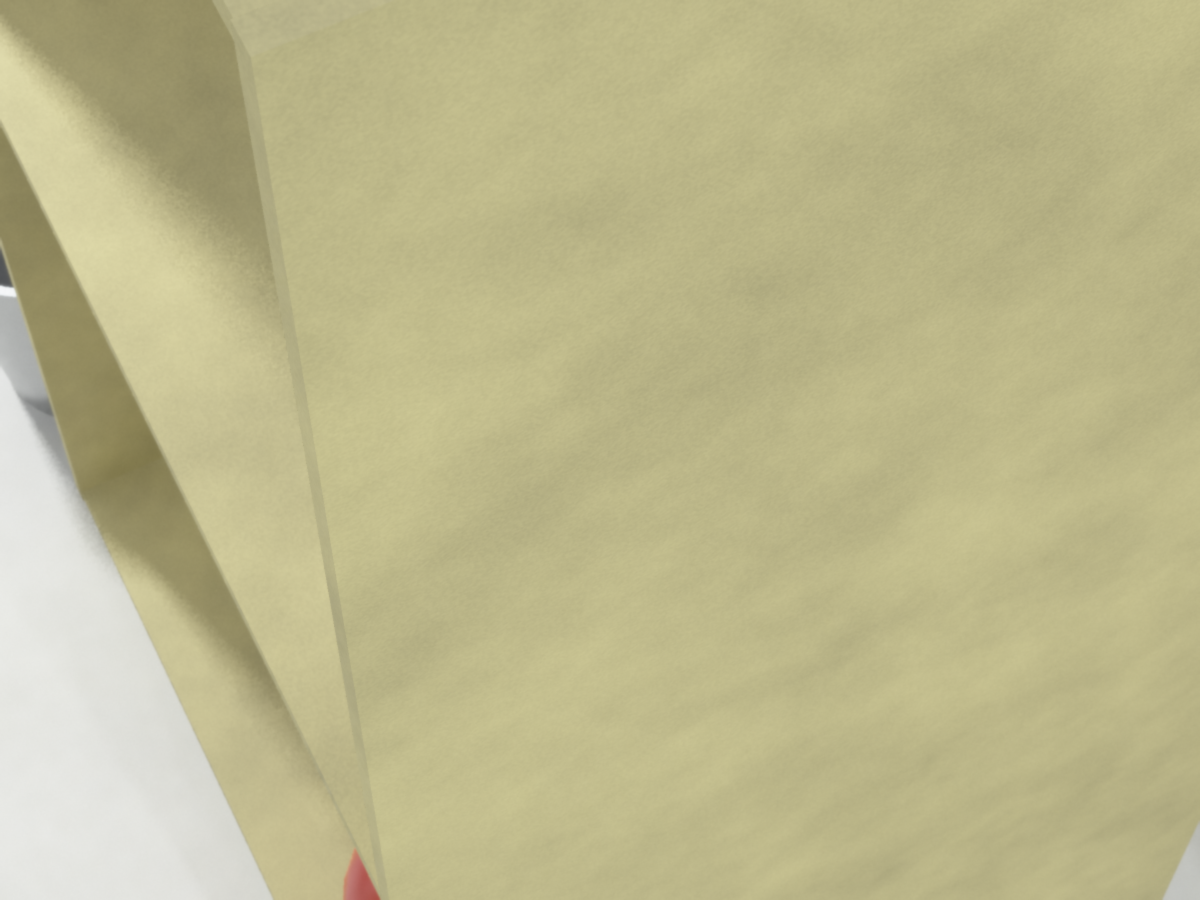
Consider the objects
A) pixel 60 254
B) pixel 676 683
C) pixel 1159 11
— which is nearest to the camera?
pixel 1159 11

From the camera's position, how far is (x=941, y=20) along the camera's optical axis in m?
0.458

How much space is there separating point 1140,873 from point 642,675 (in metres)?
0.365

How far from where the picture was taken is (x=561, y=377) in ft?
1.624

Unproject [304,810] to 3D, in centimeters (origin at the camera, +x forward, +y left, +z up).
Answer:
(101.9, 9.8, -12.0)

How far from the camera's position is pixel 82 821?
1024 millimetres

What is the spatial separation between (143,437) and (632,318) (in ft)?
1.963

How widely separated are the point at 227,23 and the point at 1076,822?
51.9 cm

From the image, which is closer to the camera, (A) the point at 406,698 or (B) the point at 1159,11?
(B) the point at 1159,11

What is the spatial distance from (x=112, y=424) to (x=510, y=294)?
23.74 inches

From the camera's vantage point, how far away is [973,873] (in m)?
0.848

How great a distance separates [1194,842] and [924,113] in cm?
59.1

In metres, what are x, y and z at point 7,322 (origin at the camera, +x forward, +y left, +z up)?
(1.020, 0.197, 0.042)

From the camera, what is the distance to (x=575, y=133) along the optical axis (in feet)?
1.431

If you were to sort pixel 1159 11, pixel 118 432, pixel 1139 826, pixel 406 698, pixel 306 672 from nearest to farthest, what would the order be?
pixel 1159 11
pixel 406 698
pixel 306 672
pixel 1139 826
pixel 118 432

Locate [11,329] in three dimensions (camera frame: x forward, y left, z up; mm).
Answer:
(1025, 196, 40)

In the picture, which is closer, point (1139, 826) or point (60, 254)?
point (1139, 826)

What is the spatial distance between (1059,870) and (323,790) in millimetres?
262

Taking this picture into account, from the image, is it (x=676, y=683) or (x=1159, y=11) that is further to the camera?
(x=676, y=683)

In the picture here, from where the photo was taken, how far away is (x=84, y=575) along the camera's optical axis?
1068 millimetres

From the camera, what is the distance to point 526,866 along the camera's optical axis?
0.676m

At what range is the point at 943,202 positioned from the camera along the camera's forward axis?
50.7 centimetres

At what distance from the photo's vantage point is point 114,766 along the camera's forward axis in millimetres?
1034
